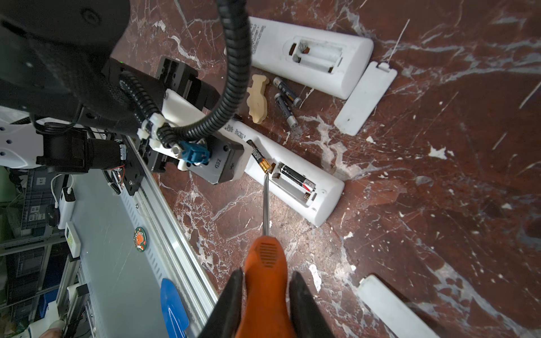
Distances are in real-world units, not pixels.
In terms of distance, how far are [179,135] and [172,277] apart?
0.33 meters

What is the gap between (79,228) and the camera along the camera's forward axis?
0.65 metres

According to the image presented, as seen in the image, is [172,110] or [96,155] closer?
[172,110]

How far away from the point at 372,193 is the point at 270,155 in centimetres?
10.8

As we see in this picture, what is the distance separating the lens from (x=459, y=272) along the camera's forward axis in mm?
147

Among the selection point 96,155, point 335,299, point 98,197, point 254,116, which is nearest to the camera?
point 335,299

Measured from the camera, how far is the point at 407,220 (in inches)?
6.49

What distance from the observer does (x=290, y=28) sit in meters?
0.20

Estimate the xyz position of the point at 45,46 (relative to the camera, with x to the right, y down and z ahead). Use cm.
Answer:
(-9.2, -4.9, 8.1)

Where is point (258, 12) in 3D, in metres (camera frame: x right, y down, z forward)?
(-0.007, -0.195, 0.251)

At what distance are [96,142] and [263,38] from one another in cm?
40.7

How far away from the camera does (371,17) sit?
0.589 ft

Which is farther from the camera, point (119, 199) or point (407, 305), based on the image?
point (119, 199)

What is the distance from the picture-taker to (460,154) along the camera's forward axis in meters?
0.15

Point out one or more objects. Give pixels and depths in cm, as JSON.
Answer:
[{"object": "table", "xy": [439, 175], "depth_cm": 15.4}, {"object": "screwdriver", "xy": [265, 257], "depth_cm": 8.6}]

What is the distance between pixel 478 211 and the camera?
5.58 inches

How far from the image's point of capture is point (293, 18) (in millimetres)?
223

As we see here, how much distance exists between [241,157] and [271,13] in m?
0.20
